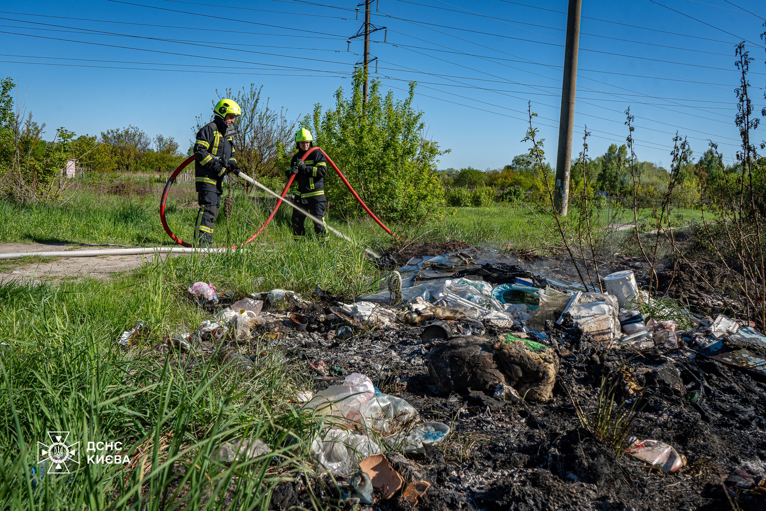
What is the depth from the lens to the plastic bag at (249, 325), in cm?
381.6
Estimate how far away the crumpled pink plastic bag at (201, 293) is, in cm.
441.4
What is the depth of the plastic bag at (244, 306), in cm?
437.1
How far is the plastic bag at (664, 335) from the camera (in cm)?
378.9
